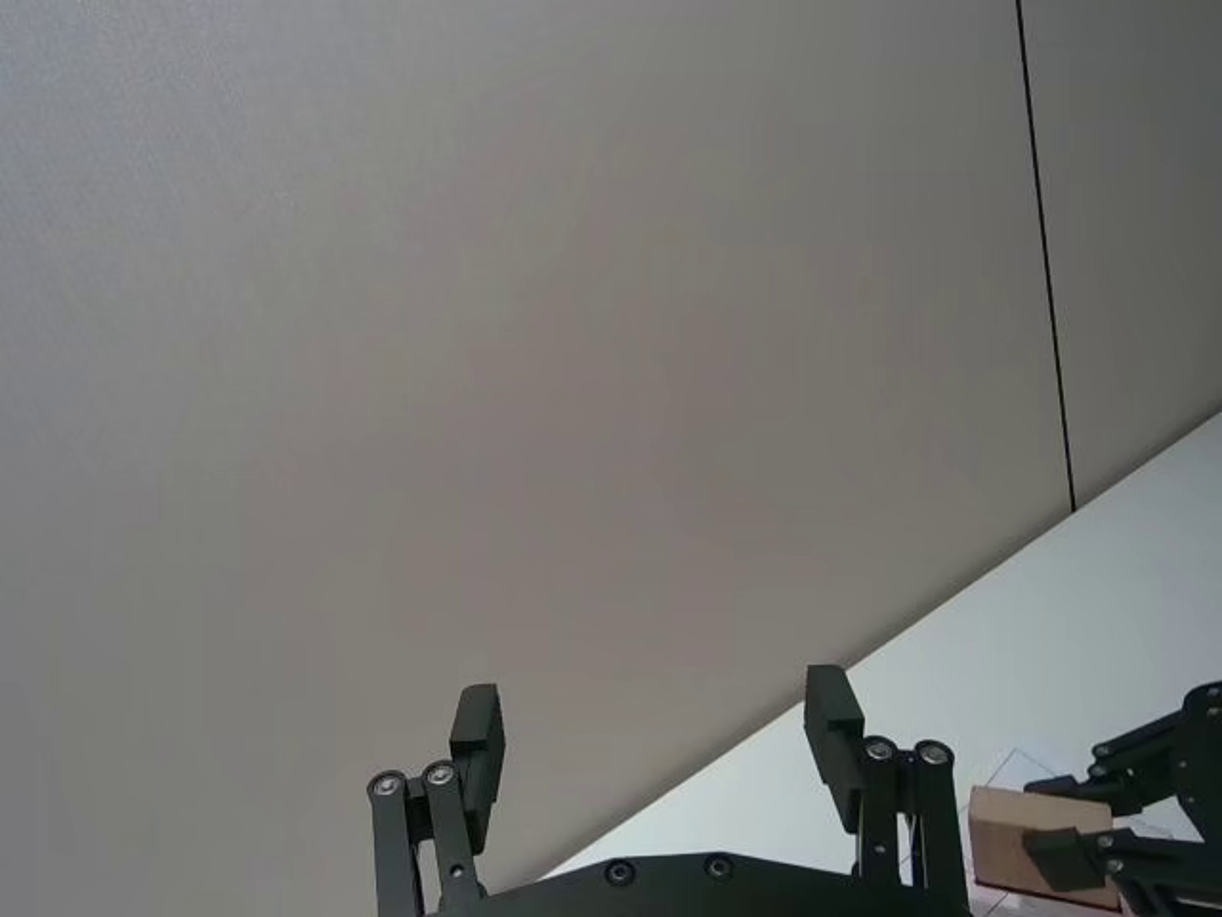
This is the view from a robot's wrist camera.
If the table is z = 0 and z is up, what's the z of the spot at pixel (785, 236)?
It's 24.3 cm up.
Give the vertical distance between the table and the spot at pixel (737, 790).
It's 0.0 cm up.
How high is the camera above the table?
It's 29.6 cm up.
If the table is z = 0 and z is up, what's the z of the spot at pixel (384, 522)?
It's 17.4 cm up.
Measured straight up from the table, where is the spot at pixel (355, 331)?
It's 25.2 cm up.
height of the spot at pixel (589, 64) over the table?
It's 33.7 cm up.
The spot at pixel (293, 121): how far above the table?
Its height is 33.1 cm.
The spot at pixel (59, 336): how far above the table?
It's 27.6 cm up.
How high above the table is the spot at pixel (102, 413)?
Its height is 24.8 cm.
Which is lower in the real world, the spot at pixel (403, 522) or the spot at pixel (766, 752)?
The spot at pixel (766, 752) is lower.
